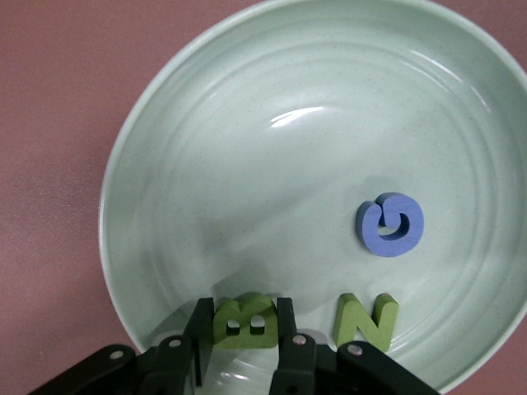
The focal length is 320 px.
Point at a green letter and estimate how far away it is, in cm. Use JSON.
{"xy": [377, 327], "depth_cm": 16.4}
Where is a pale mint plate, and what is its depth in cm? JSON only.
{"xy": [302, 110], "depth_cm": 14.1}
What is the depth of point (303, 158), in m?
0.147
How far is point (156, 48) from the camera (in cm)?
13.5
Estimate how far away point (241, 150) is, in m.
0.143
